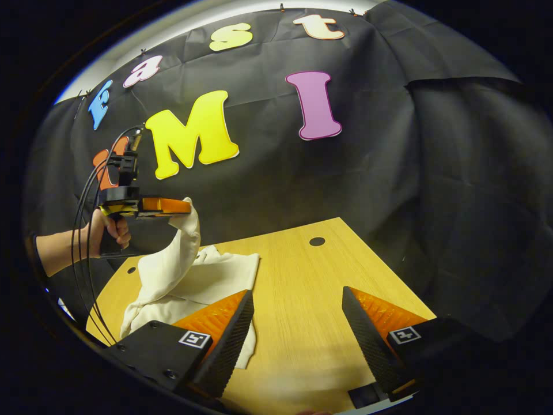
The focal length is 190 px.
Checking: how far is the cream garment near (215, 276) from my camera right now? 557 mm
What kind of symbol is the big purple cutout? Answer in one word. Letter
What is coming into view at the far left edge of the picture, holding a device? A person's hand and arm
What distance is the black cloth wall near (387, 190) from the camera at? 692 mm
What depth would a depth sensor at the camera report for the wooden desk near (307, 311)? 357 mm
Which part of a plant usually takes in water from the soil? The roots
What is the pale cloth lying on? The pale cloth is lying on a wooden table.
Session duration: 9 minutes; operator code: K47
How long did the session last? 9 minutes
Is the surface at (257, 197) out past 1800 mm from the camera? no
